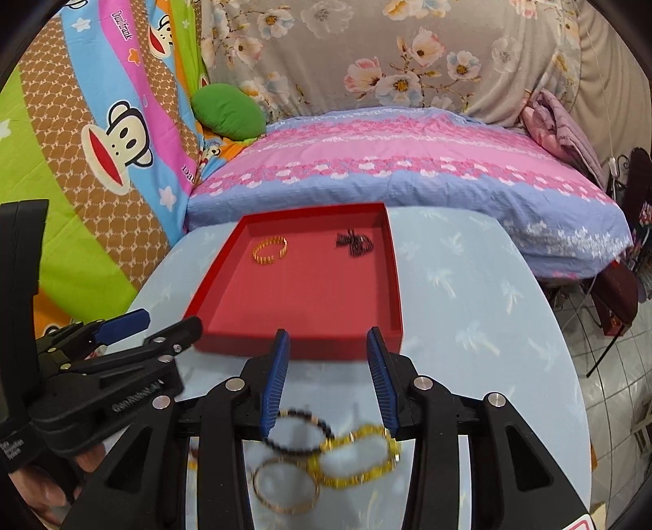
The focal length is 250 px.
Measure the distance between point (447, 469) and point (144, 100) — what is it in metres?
0.77

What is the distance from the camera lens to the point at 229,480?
4.1 centimetres

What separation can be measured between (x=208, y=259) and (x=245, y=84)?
96.9 centimetres

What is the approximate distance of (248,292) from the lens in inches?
13.56

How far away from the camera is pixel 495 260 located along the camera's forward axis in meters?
0.31

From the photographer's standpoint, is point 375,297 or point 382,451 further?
point 375,297

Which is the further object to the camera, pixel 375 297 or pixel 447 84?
pixel 447 84

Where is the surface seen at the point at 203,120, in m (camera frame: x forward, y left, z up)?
(0.736, 0.466, 0.579)

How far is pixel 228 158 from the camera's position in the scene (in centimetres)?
74.0

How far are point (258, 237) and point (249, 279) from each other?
4.08 inches

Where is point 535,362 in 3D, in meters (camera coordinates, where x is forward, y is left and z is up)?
(0.195, -0.229, -0.097)

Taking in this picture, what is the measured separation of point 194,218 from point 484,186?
676 millimetres

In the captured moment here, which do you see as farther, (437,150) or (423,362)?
(437,150)

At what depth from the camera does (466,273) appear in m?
0.30

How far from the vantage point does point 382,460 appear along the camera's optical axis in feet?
0.56

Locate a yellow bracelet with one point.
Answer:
(359, 457)

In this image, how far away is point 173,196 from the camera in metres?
0.50

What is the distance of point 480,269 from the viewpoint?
1.005 ft
